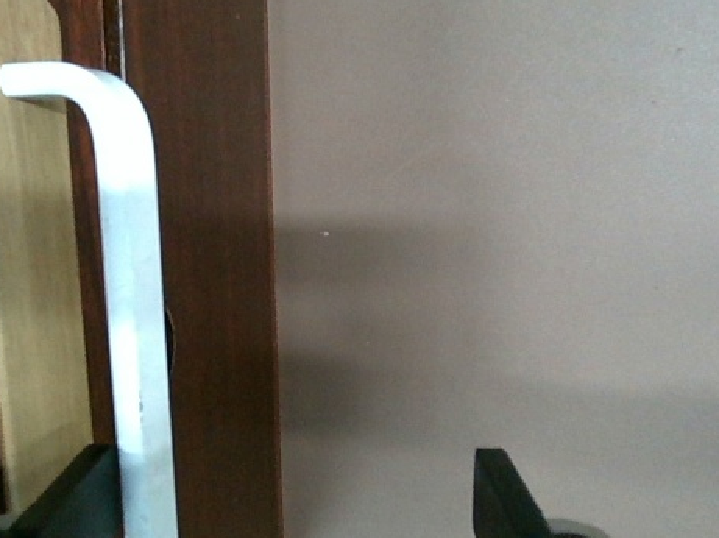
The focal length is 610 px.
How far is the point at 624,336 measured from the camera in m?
0.253

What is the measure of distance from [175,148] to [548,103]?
0.486 ft

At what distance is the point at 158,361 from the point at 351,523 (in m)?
0.199

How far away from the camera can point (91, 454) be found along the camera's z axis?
0.466 ft

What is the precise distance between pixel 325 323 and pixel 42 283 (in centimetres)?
15.9

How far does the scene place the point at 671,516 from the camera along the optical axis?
0.260m

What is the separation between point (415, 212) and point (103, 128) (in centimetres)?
16.3

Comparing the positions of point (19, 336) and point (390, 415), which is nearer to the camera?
point (19, 336)

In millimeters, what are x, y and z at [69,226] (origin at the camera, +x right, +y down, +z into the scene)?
(-76, -11, 154)

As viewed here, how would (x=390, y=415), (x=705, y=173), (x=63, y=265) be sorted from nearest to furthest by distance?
(x=63, y=265), (x=705, y=173), (x=390, y=415)

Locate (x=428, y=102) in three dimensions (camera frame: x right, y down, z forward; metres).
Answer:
(0.029, -0.072, 0.260)

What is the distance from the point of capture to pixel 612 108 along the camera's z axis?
240mm

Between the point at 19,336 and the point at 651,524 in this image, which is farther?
the point at 651,524

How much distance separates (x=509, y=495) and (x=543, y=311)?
14.5cm

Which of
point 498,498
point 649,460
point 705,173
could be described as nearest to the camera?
point 498,498

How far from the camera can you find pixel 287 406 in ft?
1.000

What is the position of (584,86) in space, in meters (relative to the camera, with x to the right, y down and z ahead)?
(0.089, -0.073, 0.241)

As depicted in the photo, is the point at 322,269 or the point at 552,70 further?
the point at 322,269

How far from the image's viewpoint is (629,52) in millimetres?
234

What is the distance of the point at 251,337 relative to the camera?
0.270 m

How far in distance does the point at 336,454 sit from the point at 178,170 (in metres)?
0.166

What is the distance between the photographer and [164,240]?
19.9 centimetres

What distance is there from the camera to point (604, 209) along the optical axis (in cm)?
24.7
